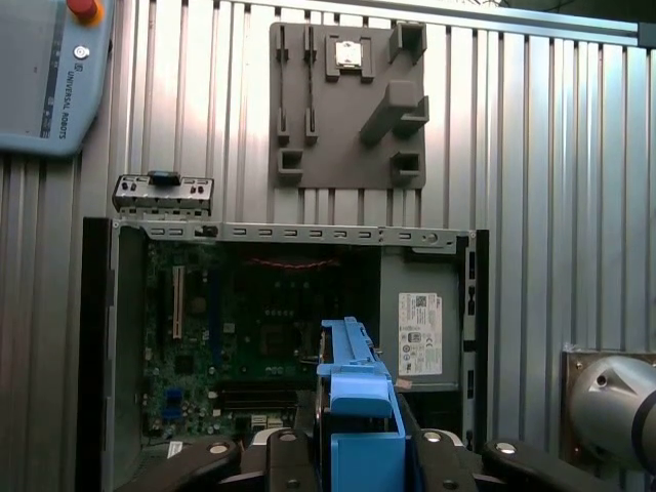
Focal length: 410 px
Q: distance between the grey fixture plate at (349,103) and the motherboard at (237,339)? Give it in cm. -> Roughly 33.9 cm.
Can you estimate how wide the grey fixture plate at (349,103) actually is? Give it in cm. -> Roughly 20.5 cm.
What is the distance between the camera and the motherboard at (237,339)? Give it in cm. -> Roughly 49.8 cm.
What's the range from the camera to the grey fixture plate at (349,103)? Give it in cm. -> Roughly 53.8 cm.
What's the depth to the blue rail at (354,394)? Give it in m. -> Roughly 0.116 m.
